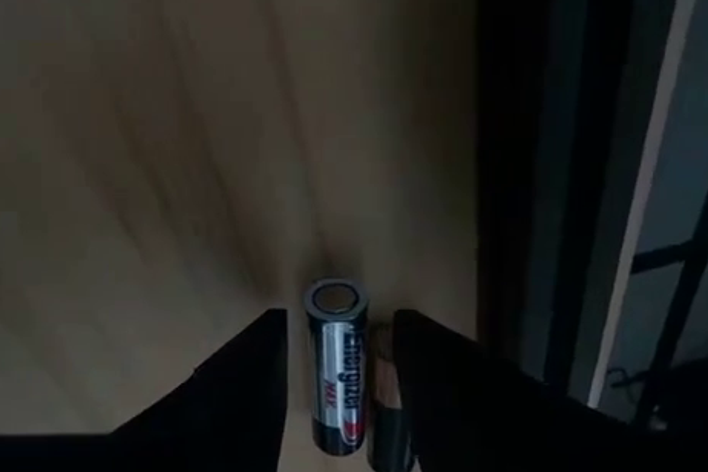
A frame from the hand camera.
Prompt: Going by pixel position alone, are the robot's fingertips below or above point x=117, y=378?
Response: above

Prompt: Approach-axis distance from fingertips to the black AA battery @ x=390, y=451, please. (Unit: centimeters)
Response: 0.7 centimeters

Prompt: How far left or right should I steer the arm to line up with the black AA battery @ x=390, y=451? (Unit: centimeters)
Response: 1.5 centimeters right

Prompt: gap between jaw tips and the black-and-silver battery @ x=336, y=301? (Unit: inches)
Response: 0.3 inches

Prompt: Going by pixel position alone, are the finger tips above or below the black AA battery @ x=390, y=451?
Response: above

